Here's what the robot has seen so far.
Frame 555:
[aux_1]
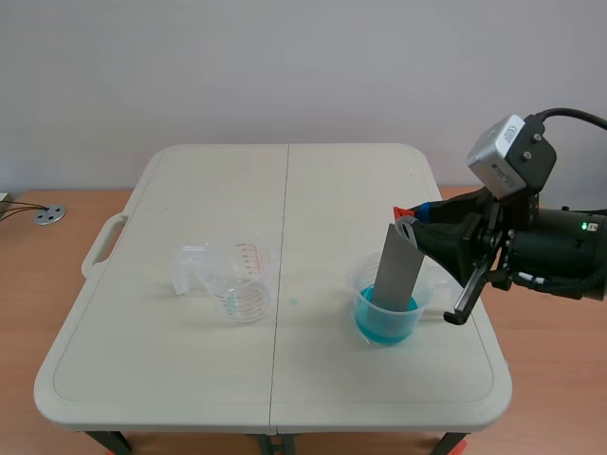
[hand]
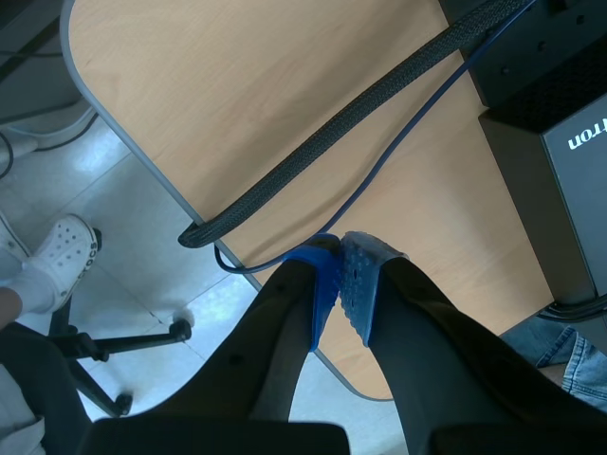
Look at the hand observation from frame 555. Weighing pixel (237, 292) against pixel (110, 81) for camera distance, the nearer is pixel (110, 81).
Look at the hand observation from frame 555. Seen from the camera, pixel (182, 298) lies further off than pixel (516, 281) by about 31 inches.
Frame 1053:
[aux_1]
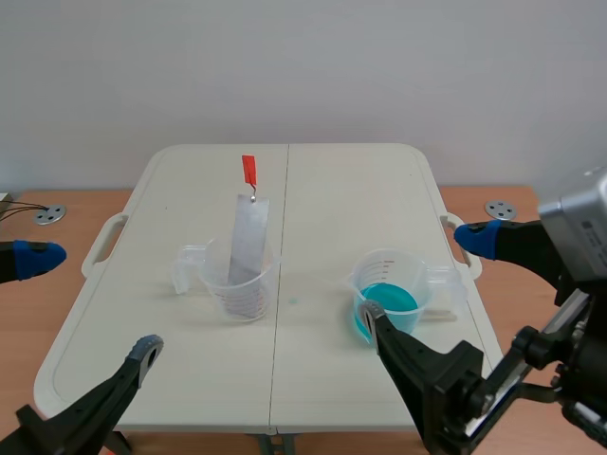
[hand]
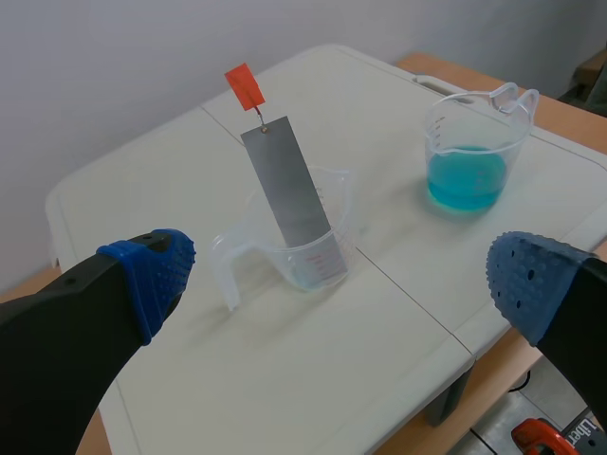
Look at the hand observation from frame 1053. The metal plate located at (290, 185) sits 13 inches from the camera.
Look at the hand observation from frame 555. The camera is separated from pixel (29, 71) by 21 inches.
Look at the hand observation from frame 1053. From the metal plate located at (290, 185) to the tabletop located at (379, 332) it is 6 inches.
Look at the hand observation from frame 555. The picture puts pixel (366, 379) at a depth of 16 inches.
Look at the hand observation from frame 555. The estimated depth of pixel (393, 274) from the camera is 4 inches.
